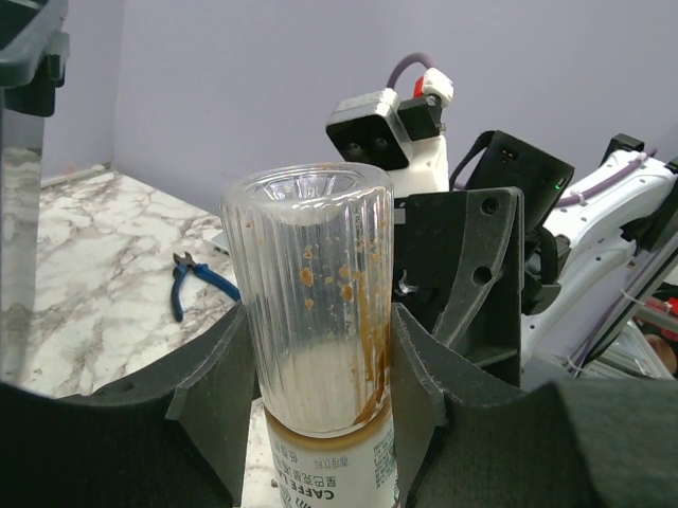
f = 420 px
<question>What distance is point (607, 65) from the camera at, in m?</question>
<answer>Roughly 0.603 m.</answer>
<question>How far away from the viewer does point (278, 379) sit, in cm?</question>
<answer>12.4 cm from the camera.</answer>
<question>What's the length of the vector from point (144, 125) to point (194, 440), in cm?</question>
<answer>It comes to 90.8 cm.</answer>
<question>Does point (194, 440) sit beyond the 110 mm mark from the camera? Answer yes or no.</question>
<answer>no</answer>
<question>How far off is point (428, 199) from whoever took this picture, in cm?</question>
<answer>I'd estimate 21.3 cm.</answer>
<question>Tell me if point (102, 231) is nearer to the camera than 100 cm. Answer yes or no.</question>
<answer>yes</answer>
